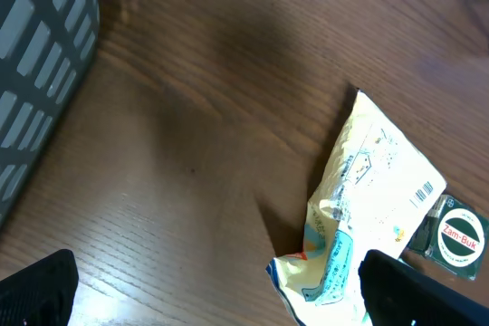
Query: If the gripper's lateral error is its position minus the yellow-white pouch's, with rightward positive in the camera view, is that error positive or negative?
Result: negative
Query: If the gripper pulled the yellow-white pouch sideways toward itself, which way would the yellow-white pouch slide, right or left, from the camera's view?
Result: left
